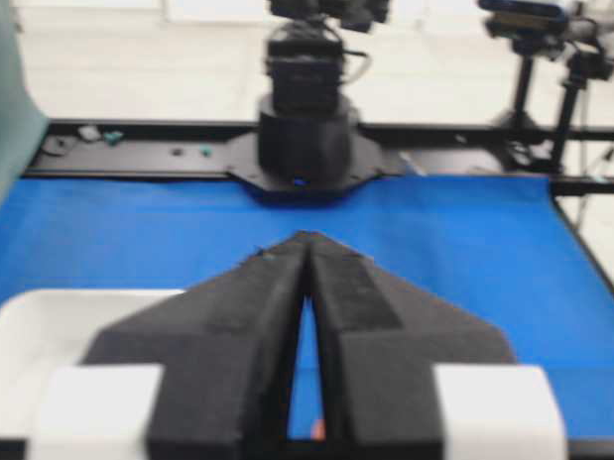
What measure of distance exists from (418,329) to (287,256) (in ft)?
0.169

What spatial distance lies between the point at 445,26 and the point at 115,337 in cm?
432.3

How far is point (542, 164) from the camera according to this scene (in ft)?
2.716

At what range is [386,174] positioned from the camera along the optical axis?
0.783 m

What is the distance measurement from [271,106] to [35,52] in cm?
332.9

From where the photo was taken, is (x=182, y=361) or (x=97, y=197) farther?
(x=97, y=197)

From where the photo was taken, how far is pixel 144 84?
10.256ft

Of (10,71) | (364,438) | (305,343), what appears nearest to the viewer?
(364,438)

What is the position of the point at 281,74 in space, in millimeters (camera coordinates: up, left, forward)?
(169, 28, 684)

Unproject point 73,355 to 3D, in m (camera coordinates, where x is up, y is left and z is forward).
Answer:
(-0.108, 0.201, 0.541)

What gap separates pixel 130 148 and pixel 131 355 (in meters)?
0.784

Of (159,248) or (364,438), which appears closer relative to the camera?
(364,438)

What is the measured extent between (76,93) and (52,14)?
5.516 ft

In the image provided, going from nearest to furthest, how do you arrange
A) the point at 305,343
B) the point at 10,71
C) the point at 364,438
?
the point at 364,438 < the point at 305,343 < the point at 10,71

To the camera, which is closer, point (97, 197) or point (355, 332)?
point (355, 332)

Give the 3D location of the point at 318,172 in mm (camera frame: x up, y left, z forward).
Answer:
(66, -14, 731)

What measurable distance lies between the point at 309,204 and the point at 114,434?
0.661 meters

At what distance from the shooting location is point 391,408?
75 millimetres

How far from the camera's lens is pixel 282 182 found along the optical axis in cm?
72.6

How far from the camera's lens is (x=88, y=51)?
3599 mm

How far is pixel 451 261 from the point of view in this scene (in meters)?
0.646

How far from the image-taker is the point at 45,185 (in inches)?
29.64

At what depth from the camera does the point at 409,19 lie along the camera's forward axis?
4.088 m
